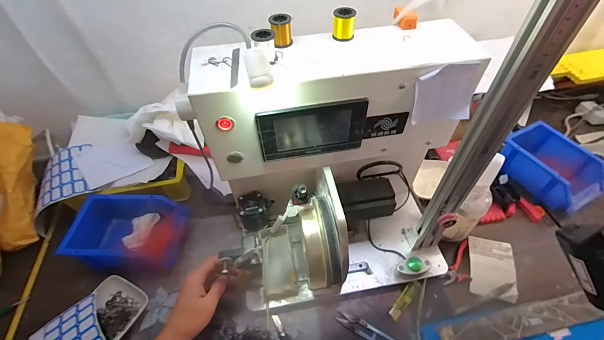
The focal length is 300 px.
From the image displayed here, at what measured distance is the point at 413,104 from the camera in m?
0.377

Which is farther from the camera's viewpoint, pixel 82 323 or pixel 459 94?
pixel 82 323

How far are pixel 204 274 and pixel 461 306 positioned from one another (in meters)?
0.417

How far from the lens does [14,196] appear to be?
0.557 metres

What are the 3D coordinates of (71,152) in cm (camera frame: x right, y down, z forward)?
(-46.0, -3.5, 59.5)

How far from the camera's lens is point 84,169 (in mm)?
587

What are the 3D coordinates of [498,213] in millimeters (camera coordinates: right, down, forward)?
(392, 86, 593)

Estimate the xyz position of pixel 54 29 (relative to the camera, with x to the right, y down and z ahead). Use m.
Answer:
(-0.524, -0.298, 0.631)

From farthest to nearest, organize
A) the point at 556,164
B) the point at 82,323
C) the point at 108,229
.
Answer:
the point at 556,164
the point at 108,229
the point at 82,323

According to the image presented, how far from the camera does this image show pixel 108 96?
0.636 meters

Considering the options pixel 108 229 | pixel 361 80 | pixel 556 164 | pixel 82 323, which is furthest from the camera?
pixel 556 164

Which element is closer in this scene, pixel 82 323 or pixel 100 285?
pixel 82 323

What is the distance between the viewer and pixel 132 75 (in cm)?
61.8

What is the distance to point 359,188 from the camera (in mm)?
496

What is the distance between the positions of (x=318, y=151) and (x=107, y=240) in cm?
46.6

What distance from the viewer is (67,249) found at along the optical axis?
495 millimetres

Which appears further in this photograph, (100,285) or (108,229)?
(108,229)

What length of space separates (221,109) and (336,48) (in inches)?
6.26

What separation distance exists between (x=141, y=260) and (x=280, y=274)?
9.18 inches

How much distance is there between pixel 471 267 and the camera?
0.523 metres

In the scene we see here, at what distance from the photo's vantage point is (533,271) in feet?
1.758

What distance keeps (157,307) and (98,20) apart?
1.676 feet

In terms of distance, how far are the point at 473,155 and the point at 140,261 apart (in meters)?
0.523
